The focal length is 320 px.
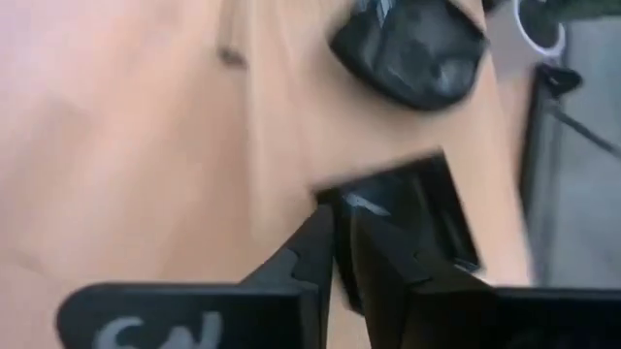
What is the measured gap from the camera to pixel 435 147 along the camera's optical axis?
224 mm

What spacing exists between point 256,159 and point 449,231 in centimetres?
11.1

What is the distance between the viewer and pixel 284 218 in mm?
180

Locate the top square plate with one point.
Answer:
(361, 198)

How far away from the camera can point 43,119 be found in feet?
0.863

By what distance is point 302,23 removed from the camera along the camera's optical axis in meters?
0.207

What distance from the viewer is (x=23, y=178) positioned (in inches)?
9.88

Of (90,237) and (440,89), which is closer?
(440,89)

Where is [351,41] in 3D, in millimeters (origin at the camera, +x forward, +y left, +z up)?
(181, -25, 77)

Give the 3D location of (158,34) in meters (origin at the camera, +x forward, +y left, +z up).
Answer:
(0.312, 0.149, 0.140)

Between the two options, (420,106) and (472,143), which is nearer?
(420,106)

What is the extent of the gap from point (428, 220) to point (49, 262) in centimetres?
28.3

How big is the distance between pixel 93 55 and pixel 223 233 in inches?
7.95

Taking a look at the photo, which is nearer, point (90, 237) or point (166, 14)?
point (90, 237)

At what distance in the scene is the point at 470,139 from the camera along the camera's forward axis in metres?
0.237

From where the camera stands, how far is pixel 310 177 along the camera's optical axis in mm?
189

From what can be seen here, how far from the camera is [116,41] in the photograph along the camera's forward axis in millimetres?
296

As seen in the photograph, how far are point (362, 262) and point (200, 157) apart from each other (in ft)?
0.820
